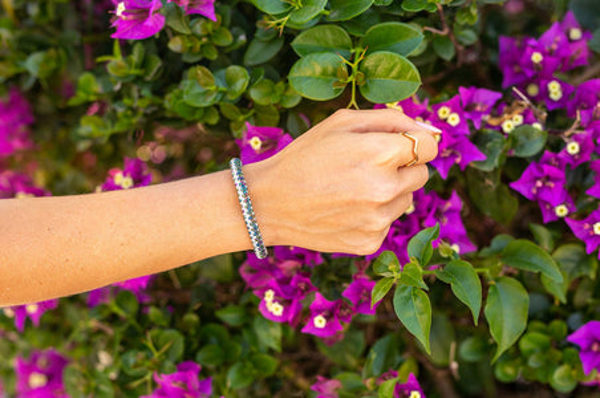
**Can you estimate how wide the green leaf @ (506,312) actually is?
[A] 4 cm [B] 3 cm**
B

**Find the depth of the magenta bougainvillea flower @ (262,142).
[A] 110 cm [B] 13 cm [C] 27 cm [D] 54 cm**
D

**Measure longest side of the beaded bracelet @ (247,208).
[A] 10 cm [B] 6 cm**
B

